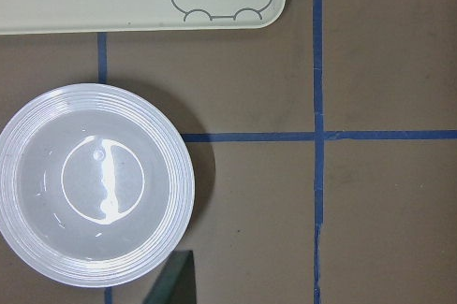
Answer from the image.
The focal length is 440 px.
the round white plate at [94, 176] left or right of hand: Left.
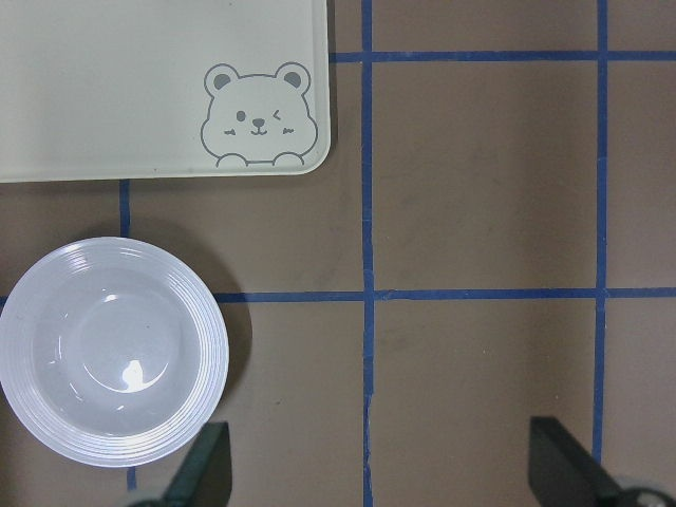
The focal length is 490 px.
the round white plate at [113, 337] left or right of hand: Left.
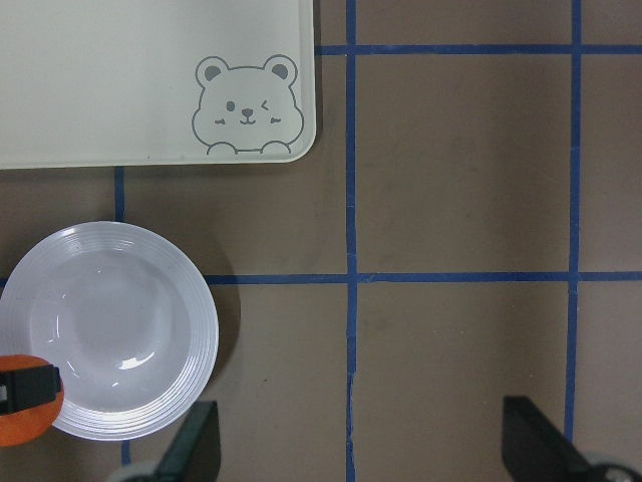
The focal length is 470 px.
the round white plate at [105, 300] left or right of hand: Left.
